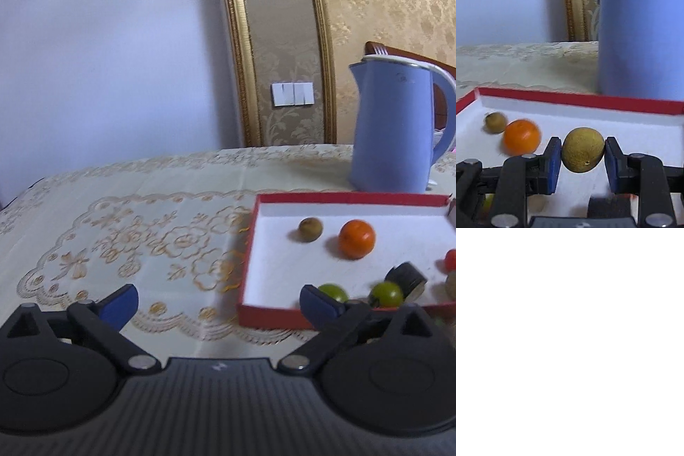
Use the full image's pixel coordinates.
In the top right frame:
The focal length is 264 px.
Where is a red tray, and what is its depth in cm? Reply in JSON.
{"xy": [585, 101], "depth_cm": 33.7}
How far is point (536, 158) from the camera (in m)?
0.10
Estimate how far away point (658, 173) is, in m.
0.08
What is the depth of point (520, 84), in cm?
46.2
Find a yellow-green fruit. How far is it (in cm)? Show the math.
Pixel: (583, 154)
Edges: (580, 173), (585, 127)
Apparent size = sqrt((585 - 580)^2 + (173 - 127)^2) = 46 px
True size ≈ 2.4 cm
Depth = focal length * true size / apparent size = 264 * 2.4 / 46 = 13.8 cm
